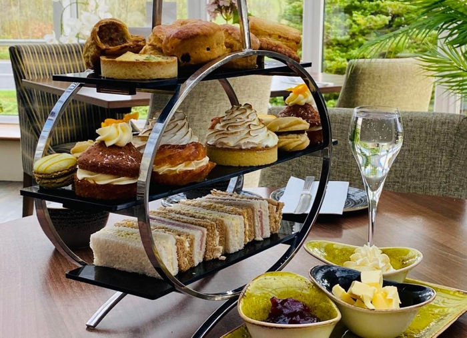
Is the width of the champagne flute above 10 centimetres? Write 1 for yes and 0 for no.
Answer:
0
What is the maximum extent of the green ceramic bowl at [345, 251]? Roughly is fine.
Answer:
14 centimetres
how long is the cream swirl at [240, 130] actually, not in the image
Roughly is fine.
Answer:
8 centimetres
